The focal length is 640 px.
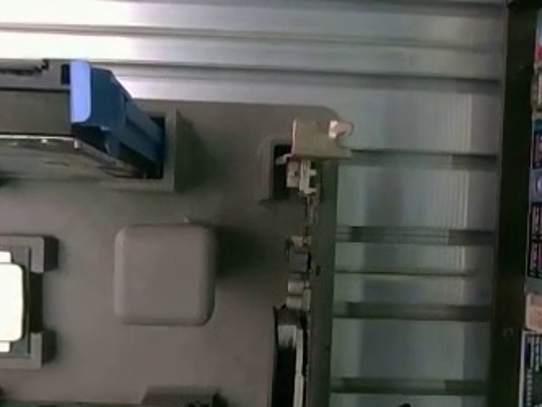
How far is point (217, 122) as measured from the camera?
32.8 cm

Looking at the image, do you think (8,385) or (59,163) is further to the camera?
(8,385)

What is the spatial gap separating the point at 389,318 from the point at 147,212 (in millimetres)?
137

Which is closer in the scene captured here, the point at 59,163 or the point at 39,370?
the point at 59,163

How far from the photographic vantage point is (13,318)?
1.006 feet

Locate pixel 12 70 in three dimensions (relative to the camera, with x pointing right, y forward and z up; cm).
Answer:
(-7.2, 17.8, 3.7)

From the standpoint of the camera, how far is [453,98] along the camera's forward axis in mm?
338

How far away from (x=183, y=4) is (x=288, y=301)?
6.66 inches

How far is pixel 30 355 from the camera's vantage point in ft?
1.02

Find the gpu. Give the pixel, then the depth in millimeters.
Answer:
(288, 406), 250 millimeters

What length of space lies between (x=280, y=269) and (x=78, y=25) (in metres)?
0.16

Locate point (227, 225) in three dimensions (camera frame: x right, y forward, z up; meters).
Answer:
(-0.022, 0.328, -0.012)

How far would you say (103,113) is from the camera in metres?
0.18

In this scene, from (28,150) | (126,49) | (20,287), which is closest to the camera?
(28,150)

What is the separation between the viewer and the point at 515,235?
0.32 m

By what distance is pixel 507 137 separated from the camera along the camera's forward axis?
0.32m

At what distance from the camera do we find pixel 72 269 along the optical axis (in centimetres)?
32.3
